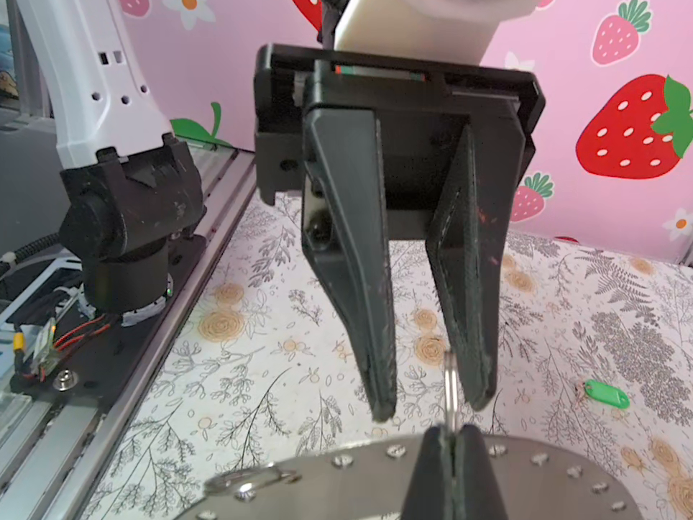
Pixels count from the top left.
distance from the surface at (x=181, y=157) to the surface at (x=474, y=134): 339 millimeters
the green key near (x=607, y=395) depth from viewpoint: 487 millimeters
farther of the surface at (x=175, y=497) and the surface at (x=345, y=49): the surface at (x=175, y=497)
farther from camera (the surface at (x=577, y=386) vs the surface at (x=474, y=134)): the surface at (x=577, y=386)
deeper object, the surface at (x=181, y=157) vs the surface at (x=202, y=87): the surface at (x=202, y=87)
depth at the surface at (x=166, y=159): 425 millimeters
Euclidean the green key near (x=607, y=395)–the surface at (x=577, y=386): 34 millimeters
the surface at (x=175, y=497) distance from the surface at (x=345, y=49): 325 millimeters
